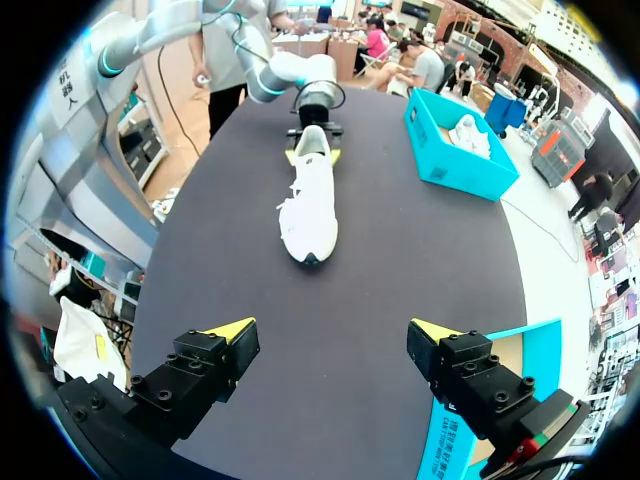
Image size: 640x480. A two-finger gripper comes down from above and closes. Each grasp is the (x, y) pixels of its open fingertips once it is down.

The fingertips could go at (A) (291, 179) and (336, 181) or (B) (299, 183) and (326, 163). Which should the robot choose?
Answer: A

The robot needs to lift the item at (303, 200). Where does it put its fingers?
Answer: [[290, 180], [335, 177]]

